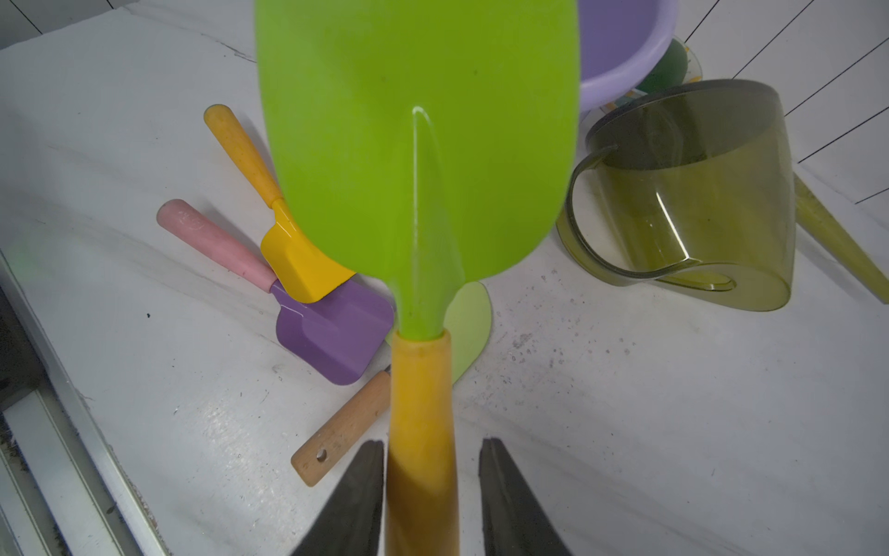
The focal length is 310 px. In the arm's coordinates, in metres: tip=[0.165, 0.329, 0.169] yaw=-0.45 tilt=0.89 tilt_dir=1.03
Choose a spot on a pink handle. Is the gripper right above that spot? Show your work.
Pink handle: pixel (180, 218)
Spot straight below the gripper: (433, 456)
Gap right in the image ~ -0.188 m
Gap up in the image ~ 0.148 m
Image right, in the arm's axes = (cos(yaw), sin(yaw)) = (cos(-0.45), sin(-0.45)) = (0.900, -0.435)
Image up, in the arm's axes = (-sin(yaw), cos(yaw)) = (0.435, 0.900)
Move = gap right * image right + gap up * image up = -0.188 * (0.900, -0.435) + 0.148 * (0.435, 0.900) = (-0.105, 0.215) m
Goal = tip + move = (0.165, 0.329) + (-0.105, 0.215) = (0.060, 0.544) m
Distance to move = sqrt((-0.105)**2 + 0.215**2) = 0.239 m
Lined up (within 0.02 m)? 0.239 >= 0.02, so no
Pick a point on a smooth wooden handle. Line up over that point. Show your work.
Smooth wooden handle: pixel (220, 120)
Spot straight below the gripper: (433, 456)
Gap right in the image ~ -0.182 m
Gap up in the image ~ 0.244 m
Image right, in the arm's axes = (cos(yaw), sin(yaw)) = (cos(-0.45), sin(-0.45)) = (0.900, -0.435)
Image up, in the arm's axes = (-sin(yaw), cos(yaw)) = (0.435, 0.900)
Move = gap right * image right + gap up * image up = -0.182 * (0.900, -0.435) + 0.244 * (0.435, 0.900) = (-0.058, 0.299) m
Goal = tip + move = (0.165, 0.329) + (-0.058, 0.299) = (0.107, 0.628) m
Distance to move = sqrt((-0.058)**2 + 0.299**2) = 0.305 m
Lined up before the move (within 0.02 m)? 0.305 >= 0.02, so no
